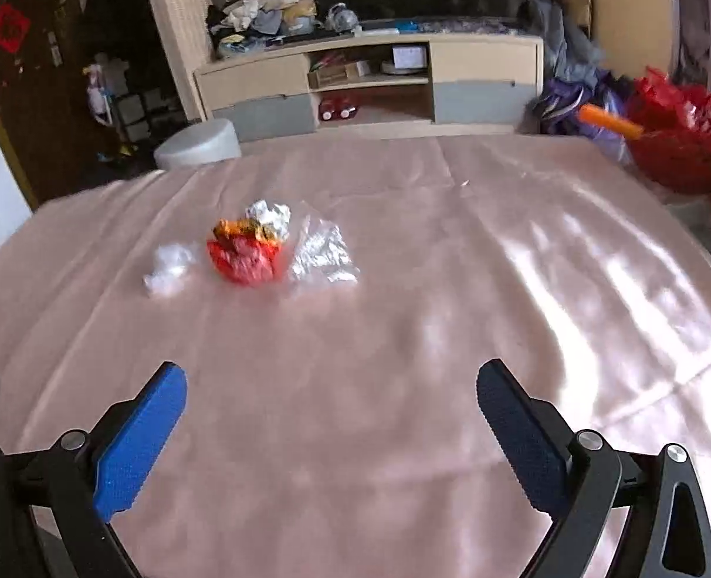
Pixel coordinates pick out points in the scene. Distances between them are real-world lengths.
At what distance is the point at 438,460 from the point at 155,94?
218.2 cm

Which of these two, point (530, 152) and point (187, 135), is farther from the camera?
point (187, 135)

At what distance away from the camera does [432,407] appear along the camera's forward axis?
0.195 m

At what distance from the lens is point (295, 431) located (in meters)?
0.193

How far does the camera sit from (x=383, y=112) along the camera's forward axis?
4.823ft

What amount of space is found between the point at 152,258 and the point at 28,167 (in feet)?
6.237

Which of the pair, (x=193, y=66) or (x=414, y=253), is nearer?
(x=414, y=253)

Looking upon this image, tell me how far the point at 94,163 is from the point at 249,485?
2.534 meters

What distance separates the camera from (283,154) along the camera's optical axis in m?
0.482

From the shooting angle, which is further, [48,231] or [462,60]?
[462,60]

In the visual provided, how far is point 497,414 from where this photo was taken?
0.309 feet

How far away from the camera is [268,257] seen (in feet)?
0.909

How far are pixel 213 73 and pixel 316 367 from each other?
1.505 metres

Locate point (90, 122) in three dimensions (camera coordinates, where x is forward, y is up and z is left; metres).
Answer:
(1.640, 1.033, 1.661)

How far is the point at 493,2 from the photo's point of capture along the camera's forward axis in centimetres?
124.9

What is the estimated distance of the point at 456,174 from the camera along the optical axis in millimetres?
384

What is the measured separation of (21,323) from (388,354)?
15.73 inches

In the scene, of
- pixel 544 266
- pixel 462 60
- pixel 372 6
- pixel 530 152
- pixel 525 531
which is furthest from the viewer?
pixel 372 6

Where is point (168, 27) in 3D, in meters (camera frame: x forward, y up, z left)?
(1.032, 1.058, 0.745)

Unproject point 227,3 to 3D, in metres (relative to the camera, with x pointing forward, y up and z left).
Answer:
(1.250, 1.362, 0.591)

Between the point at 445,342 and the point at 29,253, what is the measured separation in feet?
1.989

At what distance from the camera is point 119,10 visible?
1193 mm

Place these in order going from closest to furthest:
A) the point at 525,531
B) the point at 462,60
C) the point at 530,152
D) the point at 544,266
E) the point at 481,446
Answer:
the point at 525,531
the point at 481,446
the point at 544,266
the point at 530,152
the point at 462,60
